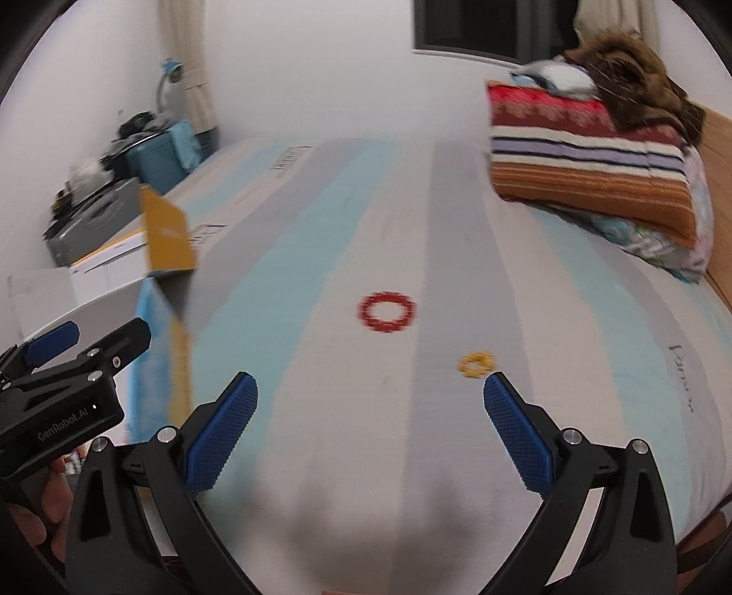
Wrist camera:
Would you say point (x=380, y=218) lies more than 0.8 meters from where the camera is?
no

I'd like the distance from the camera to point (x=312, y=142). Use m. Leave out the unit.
1.023

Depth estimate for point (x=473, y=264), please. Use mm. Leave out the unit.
477

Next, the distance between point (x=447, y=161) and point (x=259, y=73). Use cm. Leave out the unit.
93.6

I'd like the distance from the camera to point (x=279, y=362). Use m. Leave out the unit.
0.325

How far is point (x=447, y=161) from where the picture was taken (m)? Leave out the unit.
0.868

